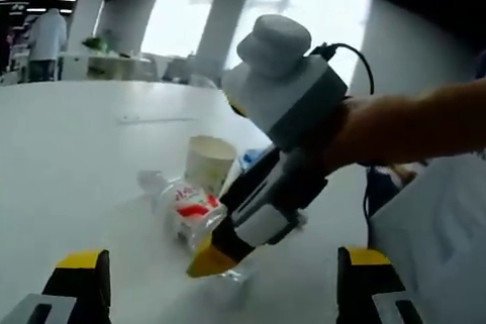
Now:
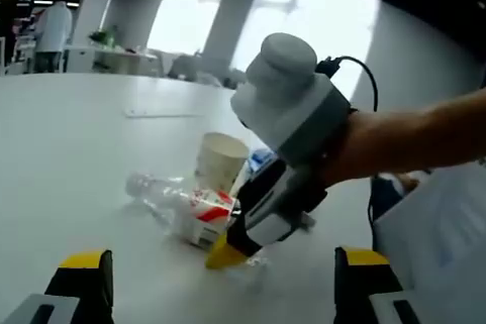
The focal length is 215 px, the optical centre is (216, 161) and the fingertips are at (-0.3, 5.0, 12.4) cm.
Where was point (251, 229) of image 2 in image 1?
[240, 225]
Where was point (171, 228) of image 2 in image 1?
[166, 231]
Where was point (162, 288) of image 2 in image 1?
[158, 290]
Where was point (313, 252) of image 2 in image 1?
[307, 252]
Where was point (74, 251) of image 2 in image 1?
[71, 251]
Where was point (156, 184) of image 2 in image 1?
[151, 189]
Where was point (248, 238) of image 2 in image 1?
[237, 237]
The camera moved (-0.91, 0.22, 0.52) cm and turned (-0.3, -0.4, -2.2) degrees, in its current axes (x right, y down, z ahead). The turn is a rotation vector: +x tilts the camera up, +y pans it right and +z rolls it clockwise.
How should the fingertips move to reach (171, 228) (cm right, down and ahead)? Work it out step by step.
Same point in image 1: (166, 231)
Lens distortion: small
Corrected for the turn = (166, 231) rotated by (0.3, 0.4, 2.2) degrees = (165, 228)
Disparity in x = 165 - 171 = -6 px, too small to triangulate
Depth by eye ≈ 22.6 cm
Right of the camera ≈ -5.1 cm
Down from the camera ≈ 7.5 cm
Offset = (right, down, depth) - fingertips = (-5.1, 7.5, 22.6) - (-0.3, 5.0, 12.4) = (-4.8, 2.5, 10.2) cm
Between the fingers? no
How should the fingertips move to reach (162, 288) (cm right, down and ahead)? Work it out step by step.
Same point in image 1: (158, 290)
Lens distortion: too large to triangulate
Depth by eye ≈ 15.8 cm
Right of the camera ≈ -4.7 cm
Down from the camera ≈ 11.0 cm
Offset = (right, down, depth) - fingertips = (-4.7, 11.0, 15.8) - (-0.3, 5.0, 12.4) = (-4.4, 6.0, 3.4) cm
Between the fingers? no
